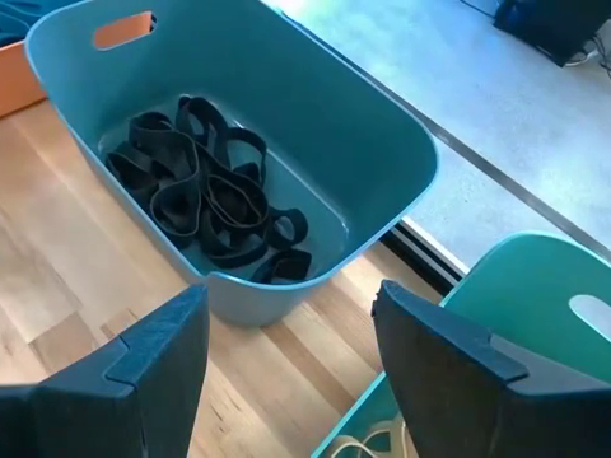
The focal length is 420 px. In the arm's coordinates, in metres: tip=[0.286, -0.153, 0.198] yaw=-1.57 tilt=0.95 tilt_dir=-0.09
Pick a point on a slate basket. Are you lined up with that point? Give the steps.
Slate basket: at (378, 141)
Spot straight below the gripper: (234, 422)
Offset right in the picture ≈ 0.099 m
Offset up in the picture ≈ 0.190 m
Picture right, in the arm's axes = (cos(yaw), sin(yaw)) = (cos(-1.57), sin(-1.57)) = (0.001, -1.000)
Picture up, in the arm's axes = (-sin(yaw), cos(yaw)) = (1.000, 0.001)
Move = offset right × picture right + offset up × picture up = 0.099 × (0.001, -1.000) + 0.190 × (1.000, 0.001) = (0.190, -0.099) m
Goal = tip + move = (0.286, -0.153) + (0.190, -0.099) = (0.476, -0.252) m
Distance to move = √(0.190² + (-0.099)²) = 0.214 m
Lined up (within 0.02 m)? 0.214 ≥ 0.02, so no
